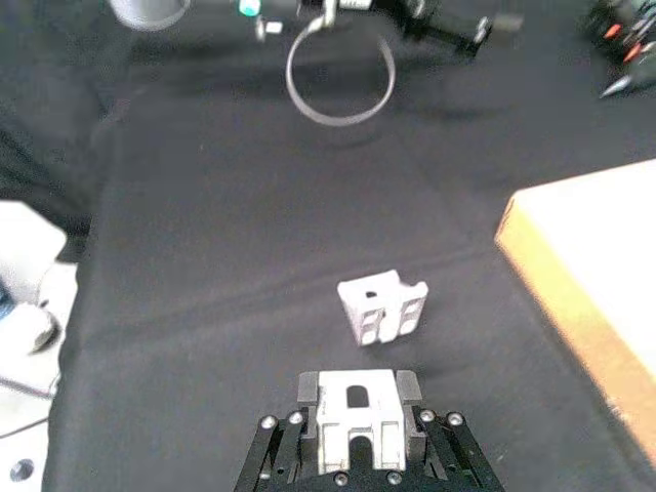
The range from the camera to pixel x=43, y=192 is 0.984 metres.
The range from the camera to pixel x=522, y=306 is 0.238 metres.
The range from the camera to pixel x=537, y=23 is 0.474 metres.
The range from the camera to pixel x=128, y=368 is 0.222 metres.
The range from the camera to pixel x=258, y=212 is 0.293 metres.
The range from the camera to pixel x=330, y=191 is 0.304 metres.
